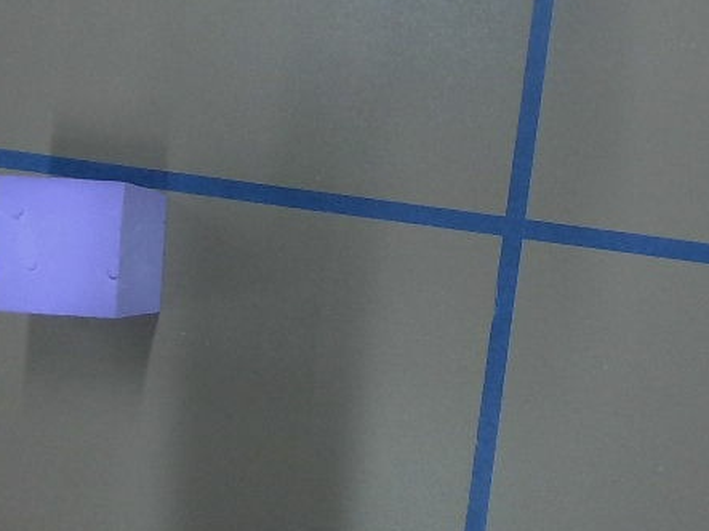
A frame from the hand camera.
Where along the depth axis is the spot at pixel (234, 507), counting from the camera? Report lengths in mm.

385 millimetres

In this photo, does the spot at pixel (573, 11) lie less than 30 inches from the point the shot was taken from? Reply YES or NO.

YES

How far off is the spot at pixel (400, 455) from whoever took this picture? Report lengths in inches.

15.0 inches

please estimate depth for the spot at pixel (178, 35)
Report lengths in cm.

38.6 centimetres

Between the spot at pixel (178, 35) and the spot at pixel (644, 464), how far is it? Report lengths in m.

0.326 metres

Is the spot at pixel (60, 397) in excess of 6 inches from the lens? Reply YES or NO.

YES

